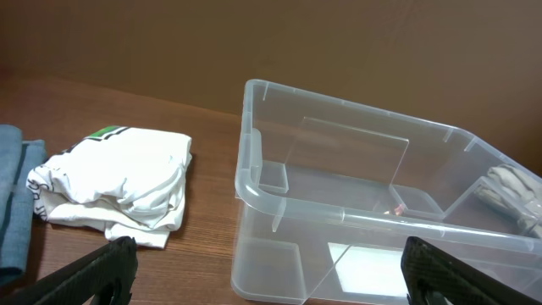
[request] Would the fingers be to the right of the container at (362,176) in this picture?
[reply] No.
[request] Would a person carrying the container at (362,176) over to the blue garment at (18,204) have to move it toward the right or the left side of the photo?
[reply] left
[request] For the gripper to distance itself from the white garment at (106,186), does it need to move left or right?
[reply] right
[request] When the container at (362,176) is the comparison point, does the blue garment at (18,204) sit farther from the camera or closer to it?
[reply] closer
